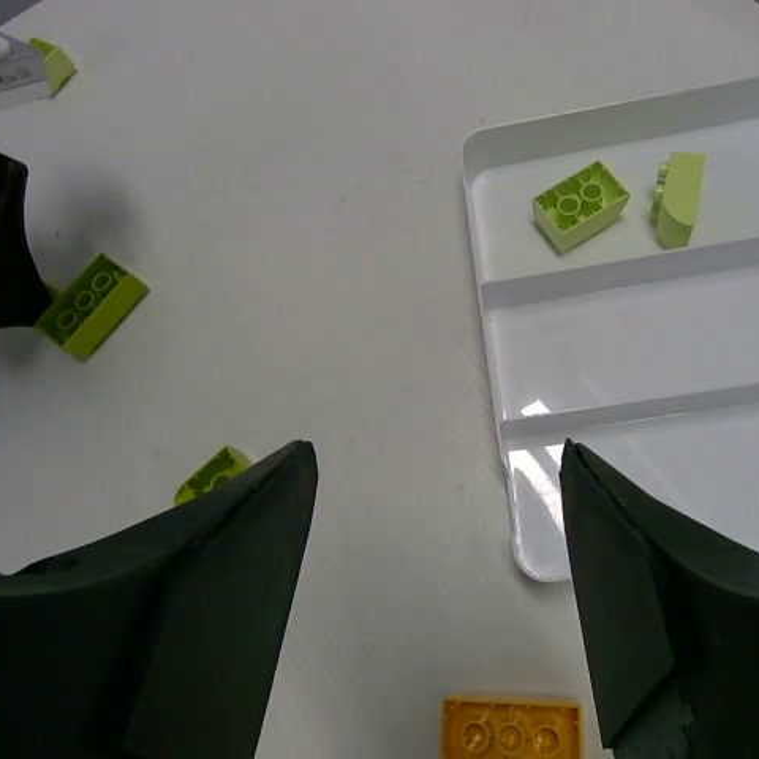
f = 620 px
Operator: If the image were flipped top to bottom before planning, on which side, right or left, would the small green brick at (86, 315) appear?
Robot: Left.
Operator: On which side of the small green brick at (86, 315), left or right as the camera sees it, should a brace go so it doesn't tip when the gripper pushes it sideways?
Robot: Left.
